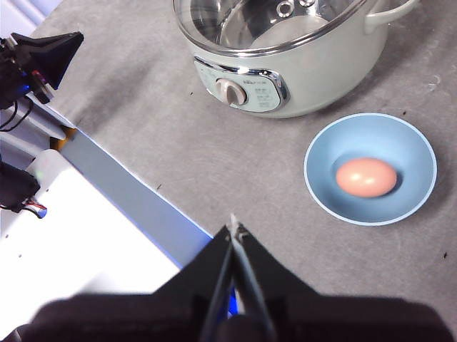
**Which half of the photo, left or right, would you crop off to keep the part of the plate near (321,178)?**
Left.

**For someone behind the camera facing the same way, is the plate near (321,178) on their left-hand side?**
No.

